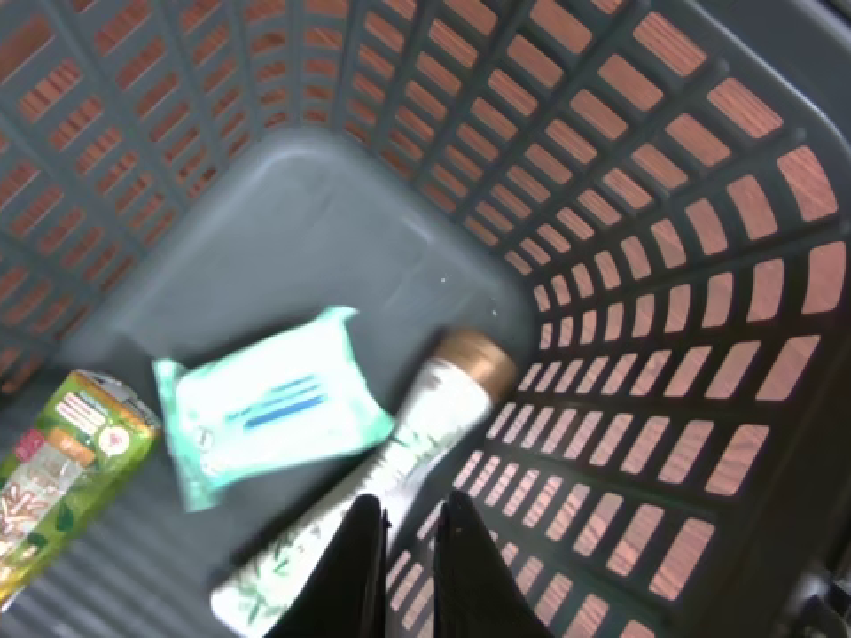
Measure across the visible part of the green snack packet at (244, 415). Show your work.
Actual size ≈ 12.0 cm
Endpoints: (166, 439), (363, 379)
Apparent size = sqrt((363 - 166)^2 + (439 - 379)^2) = 206 px
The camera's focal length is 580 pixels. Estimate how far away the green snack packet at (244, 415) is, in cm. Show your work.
Distance = focal length * actual size / apparent size = 580 * 12.0 / 206 = 33.8 cm
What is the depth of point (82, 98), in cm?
23.1
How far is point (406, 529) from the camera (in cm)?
34.7
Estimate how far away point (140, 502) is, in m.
0.34
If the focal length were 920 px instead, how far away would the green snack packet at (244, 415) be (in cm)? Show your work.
Distance = focal length * actual size / apparent size = 920 * 12.0 / 206 = 53.6 cm
